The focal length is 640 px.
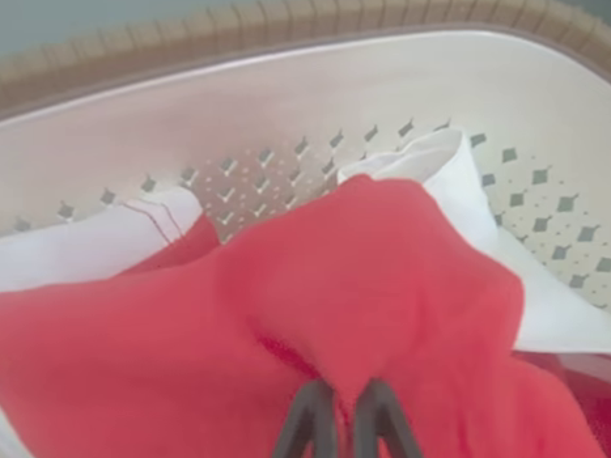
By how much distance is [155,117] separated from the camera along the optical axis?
0.21m

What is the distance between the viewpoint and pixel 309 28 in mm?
199

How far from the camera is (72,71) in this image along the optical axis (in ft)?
0.60

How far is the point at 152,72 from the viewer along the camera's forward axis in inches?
7.72

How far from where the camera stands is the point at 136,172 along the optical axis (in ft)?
0.72

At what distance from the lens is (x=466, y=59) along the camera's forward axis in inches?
7.99

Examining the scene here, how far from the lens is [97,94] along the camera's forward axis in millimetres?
194

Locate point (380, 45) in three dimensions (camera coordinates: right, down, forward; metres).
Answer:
(0.024, -0.055, 0.205)

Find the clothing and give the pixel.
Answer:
[372,296]

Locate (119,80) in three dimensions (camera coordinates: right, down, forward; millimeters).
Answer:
(-51, -41, 194)

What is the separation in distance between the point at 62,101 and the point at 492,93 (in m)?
0.13

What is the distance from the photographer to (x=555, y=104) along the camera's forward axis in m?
0.20
